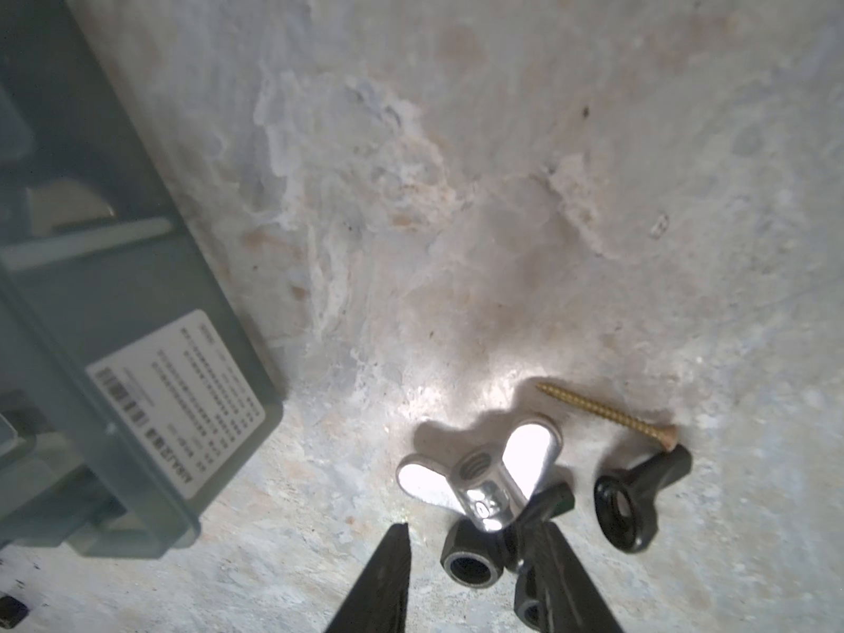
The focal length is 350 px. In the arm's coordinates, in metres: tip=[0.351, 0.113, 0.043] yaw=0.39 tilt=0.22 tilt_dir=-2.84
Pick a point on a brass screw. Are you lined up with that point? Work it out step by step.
Brass screw: at (667, 436)
Going straight down, the gripper lands at: (477, 504)
Offset right in the image ≈ 0.050 m
Offset up in the image ≈ 0.023 m
Image right, in the arm's axes = (cos(yaw), sin(yaw)) = (cos(0.39), sin(0.39)) = (0.925, 0.380)
Image up, in the arm's axes = (-sin(yaw), cos(yaw)) = (-0.380, 0.925)
Move = offset right · image right + offset up · image up = 0.050 · (0.925, 0.380) + 0.023 · (-0.380, 0.925) = (0.038, 0.040) m
New position = tip + move = (0.351, 0.113) + (0.038, 0.040) = (0.389, 0.153) m
Distance to move = √(0.038² + 0.040²) = 0.055 m
Lined up (within 0.02 m)? 0.055 ≥ 0.02, so no
